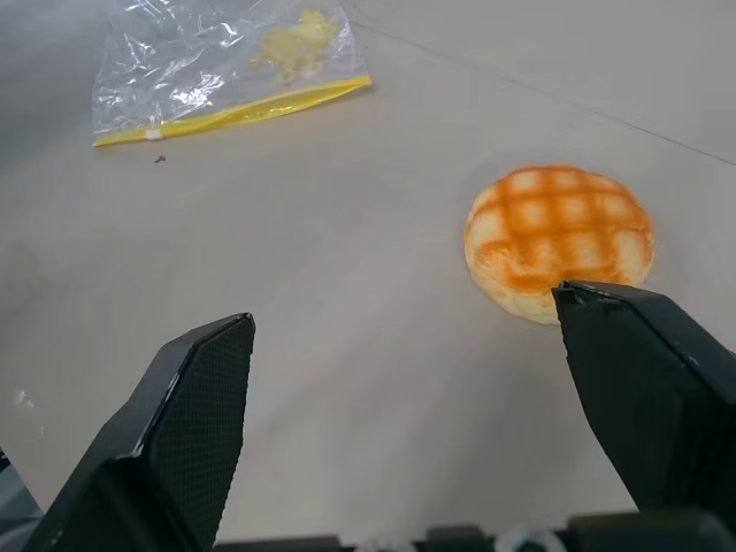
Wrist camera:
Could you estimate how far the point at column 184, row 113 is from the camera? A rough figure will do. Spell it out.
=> thirty-four centimetres
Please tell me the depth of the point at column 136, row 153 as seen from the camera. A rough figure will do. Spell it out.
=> thirty-three centimetres
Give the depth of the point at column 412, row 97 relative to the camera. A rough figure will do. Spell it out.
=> thirty-three centimetres
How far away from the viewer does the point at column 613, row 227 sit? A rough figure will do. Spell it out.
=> twenty-one centimetres
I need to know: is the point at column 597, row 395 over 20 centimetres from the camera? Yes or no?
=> no
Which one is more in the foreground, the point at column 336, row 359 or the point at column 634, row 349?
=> the point at column 634, row 349
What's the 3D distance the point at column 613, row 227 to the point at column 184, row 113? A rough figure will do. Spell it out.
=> thirty centimetres
